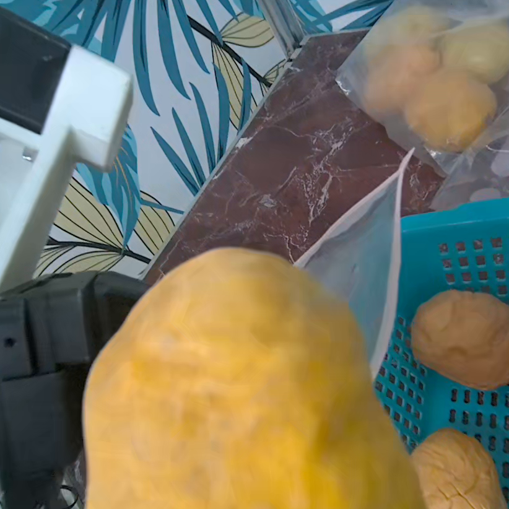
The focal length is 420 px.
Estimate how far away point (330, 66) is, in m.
0.619
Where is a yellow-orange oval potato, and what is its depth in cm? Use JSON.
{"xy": [246, 460], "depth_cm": 6.2}
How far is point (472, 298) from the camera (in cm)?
27.5
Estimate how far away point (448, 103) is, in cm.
38.8
